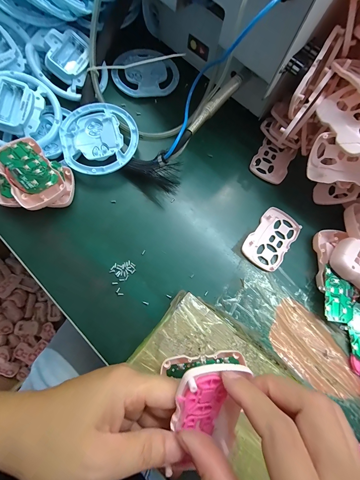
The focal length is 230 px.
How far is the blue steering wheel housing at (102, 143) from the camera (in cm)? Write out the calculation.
Edges: (59, 138), (138, 138)
Actual size across the line of sight ~ 10.7 cm
Size in the image = 138 - 59 = 79 px
Distance from the camera = focal length * actual size / size in the image = 230 * 10.7 / 79 = 31.2 cm
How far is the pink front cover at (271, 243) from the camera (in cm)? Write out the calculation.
Edges: (288, 215), (253, 264)
Actual size across the line of sight ~ 8.4 cm
Size in the image = sqrt((288 - 253)**2 + (264 - 215)**2) = 60 px
Distance from the camera = focal length * actual size / size in the image = 230 * 8.4 / 60 = 32.2 cm
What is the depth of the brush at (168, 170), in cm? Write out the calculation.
Edges: (130, 182), (242, 77)
Actual size across the line of sight ~ 20.0 cm
Size in the image = sqrt((242 - 130)**2 + (182 - 77)**2) = 154 px
Distance from the camera = focal length * actual size / size in the image = 230 * 20.0 / 154 = 29.9 cm
